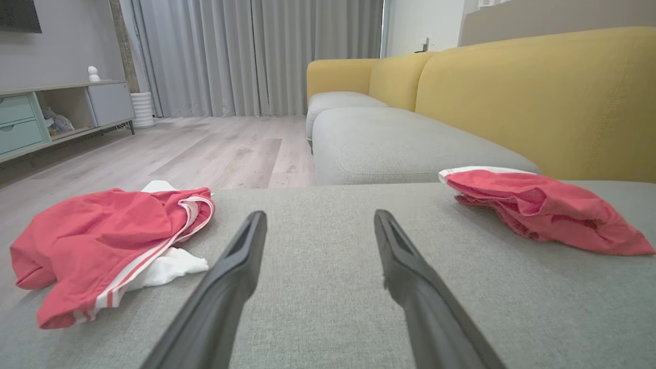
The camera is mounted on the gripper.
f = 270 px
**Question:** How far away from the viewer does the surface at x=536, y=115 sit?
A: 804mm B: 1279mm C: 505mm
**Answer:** A

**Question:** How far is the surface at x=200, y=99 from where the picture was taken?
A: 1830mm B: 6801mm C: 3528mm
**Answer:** C

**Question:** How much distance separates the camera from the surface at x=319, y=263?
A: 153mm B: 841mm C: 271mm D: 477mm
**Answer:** C

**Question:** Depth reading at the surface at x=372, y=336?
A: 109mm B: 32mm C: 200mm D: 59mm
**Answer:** C

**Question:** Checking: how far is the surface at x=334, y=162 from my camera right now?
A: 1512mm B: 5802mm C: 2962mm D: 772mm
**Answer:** D

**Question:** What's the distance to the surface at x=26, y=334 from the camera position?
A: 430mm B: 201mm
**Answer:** B

